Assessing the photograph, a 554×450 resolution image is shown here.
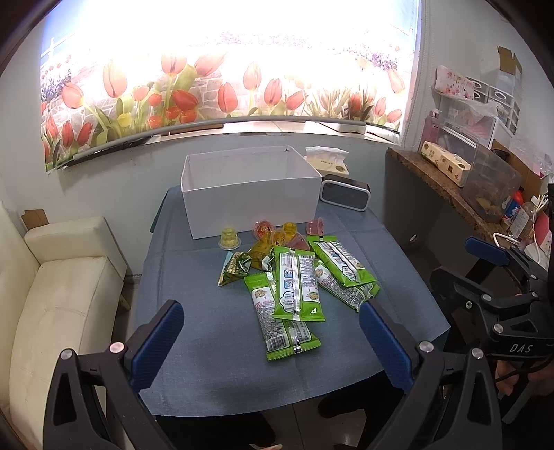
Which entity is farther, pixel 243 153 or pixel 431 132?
pixel 431 132

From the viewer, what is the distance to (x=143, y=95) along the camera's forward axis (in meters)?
0.43

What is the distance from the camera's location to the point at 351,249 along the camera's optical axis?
0.44 m

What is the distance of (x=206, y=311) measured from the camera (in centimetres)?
31.8

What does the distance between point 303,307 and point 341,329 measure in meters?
0.08

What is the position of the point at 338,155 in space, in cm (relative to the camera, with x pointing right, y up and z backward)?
(18.6, 24.0, -56.2)

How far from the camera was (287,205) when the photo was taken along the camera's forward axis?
1.480ft

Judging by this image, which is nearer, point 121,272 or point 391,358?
point 391,358

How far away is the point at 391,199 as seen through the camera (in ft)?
3.12

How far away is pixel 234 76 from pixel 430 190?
3.718 feet

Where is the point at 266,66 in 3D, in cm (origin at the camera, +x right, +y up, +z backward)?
(-2.2, 51.9, -48.5)

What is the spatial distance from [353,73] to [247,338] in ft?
2.76

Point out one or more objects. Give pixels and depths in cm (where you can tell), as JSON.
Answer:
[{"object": "stone counter", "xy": [436, 180], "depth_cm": 54.4}, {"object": "open white box", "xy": [249, 194], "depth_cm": 40.4}, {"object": "blue-clothed table", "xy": [208, 339], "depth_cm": 28.3}, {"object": "small dark green packet", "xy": [235, 268], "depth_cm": 35.2}, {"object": "cream sofa", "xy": [59, 294]}]

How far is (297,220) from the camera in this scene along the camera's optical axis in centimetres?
49.1

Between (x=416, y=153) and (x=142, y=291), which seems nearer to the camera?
(x=142, y=291)

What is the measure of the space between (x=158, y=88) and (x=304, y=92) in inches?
18.17

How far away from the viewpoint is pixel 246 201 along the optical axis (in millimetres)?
413

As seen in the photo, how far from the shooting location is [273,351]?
26.8cm
